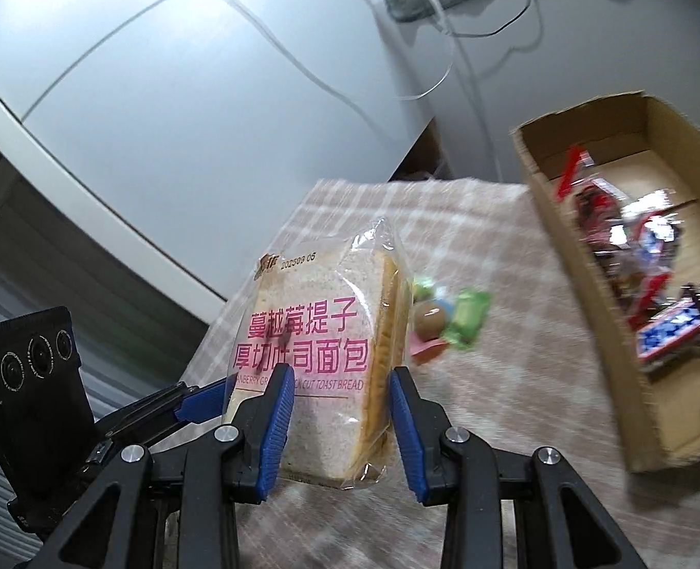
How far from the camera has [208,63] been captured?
0.32m

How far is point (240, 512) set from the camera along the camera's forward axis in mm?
206

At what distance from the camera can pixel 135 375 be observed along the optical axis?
0.46m

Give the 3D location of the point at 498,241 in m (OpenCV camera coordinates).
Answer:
(0.121, -0.035, 0.238)

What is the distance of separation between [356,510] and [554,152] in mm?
321

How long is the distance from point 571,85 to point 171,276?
0.73 m

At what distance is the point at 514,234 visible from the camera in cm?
23.2

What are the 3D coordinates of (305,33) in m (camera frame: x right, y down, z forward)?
(-0.070, -0.422, 0.403)

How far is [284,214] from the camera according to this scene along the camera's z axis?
1.524ft

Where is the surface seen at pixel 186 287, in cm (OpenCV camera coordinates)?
(-21.3, 0.3, 37.6)

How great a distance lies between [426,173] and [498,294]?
0.62 metres

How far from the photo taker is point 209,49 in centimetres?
31.6

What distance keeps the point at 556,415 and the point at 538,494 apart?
0.415ft

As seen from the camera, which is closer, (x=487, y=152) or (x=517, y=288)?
(x=517, y=288)

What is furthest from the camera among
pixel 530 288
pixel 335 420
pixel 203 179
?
pixel 203 179

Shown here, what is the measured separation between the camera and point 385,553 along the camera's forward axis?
14.2 centimetres

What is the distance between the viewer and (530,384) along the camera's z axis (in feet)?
0.54

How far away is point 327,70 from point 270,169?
216mm

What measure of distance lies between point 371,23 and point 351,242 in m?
0.63

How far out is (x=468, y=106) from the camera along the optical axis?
0.59 meters

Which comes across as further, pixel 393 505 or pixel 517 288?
pixel 517 288

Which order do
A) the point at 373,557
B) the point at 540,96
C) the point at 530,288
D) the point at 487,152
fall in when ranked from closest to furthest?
the point at 373,557, the point at 530,288, the point at 540,96, the point at 487,152

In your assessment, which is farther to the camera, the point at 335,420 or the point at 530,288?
the point at 530,288
